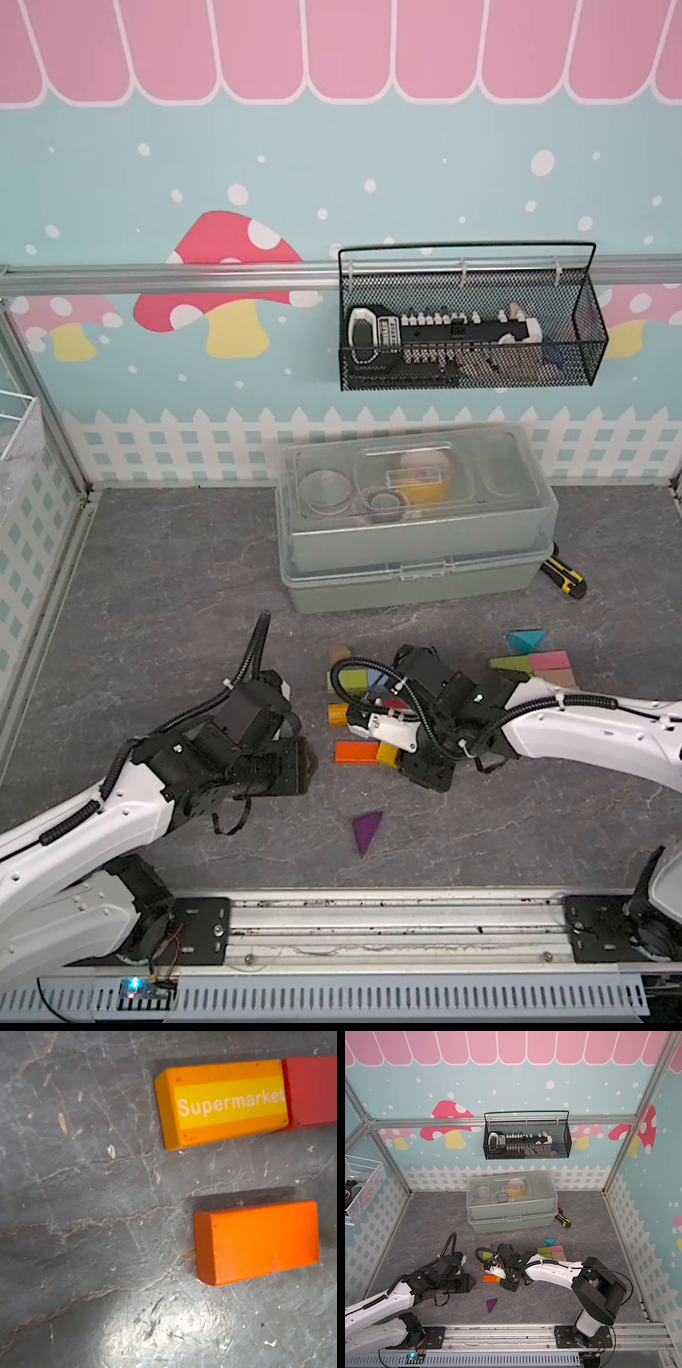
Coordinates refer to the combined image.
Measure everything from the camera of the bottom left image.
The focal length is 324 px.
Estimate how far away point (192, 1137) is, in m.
0.130
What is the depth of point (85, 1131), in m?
0.129
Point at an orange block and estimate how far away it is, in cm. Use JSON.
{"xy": [257, 1242], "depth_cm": 14.4}
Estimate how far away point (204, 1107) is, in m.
0.131
